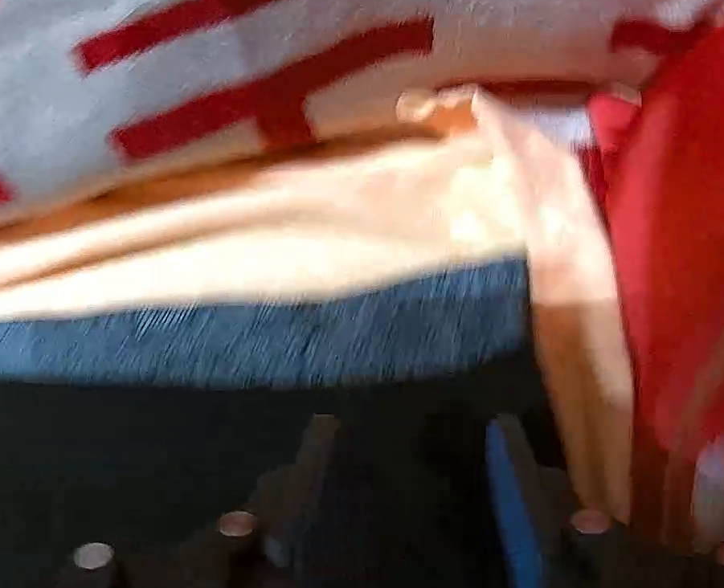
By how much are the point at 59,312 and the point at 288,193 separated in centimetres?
14.1

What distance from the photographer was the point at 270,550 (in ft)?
0.245

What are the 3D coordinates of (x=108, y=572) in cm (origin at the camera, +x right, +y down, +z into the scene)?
(-4.3, 4.5, 6.5)

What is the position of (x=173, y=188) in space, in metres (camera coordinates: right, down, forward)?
(-0.090, -0.050, 0.221)

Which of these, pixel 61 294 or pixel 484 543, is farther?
pixel 61 294

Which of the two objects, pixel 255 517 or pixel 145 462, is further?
pixel 145 462

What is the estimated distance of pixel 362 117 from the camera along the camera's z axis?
196 mm

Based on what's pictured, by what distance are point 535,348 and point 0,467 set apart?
281 mm

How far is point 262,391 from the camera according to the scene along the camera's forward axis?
7.79 inches

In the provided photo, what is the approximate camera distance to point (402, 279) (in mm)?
197

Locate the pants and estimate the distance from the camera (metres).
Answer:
[63,465], 0.205 metres

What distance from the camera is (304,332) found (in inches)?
7.89

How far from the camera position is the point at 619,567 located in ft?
0.198

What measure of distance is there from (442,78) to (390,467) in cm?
15.1

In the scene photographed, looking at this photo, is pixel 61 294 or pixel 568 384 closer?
pixel 568 384

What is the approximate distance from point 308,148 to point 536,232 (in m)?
0.103

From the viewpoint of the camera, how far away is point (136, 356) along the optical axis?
21.3cm

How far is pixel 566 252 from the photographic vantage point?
7.22 inches
